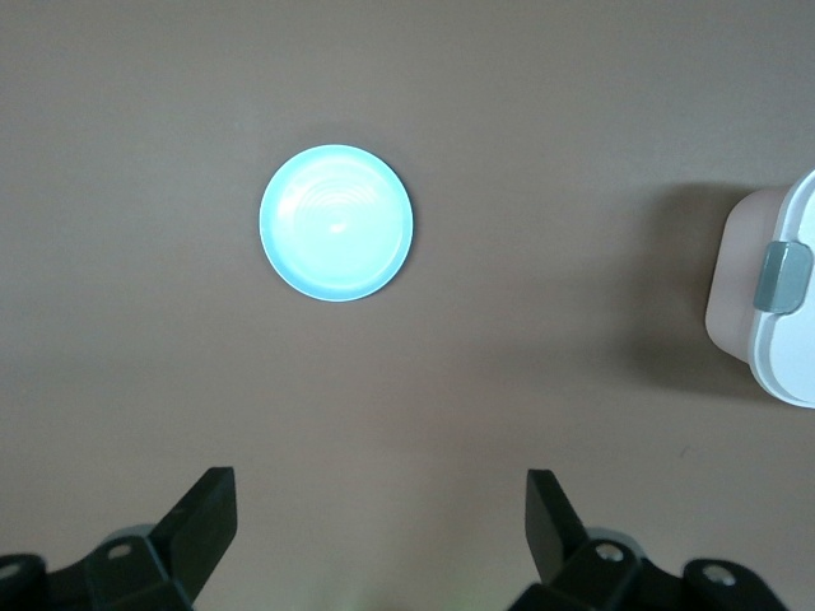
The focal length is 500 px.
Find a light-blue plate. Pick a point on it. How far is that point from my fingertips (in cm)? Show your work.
Where the fingertips would meet: at (380, 497), depth ≈ 16.4 cm
Light-blue plate: at (335, 206), depth ≈ 59.1 cm
Ahead = object depth − fingertip depth = 59.1 − 16.4 = 42.7 cm
Right of the fingertips ≈ -8.1 cm
Down from the fingertips ≈ -18.7 cm
Straight-line distance = √(ahead² + right² + down²) = √(42.7² + (-8.1)² + (-18.7)²) = 47.3 cm
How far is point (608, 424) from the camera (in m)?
0.63
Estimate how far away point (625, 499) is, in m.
0.65
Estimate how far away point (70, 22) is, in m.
0.58
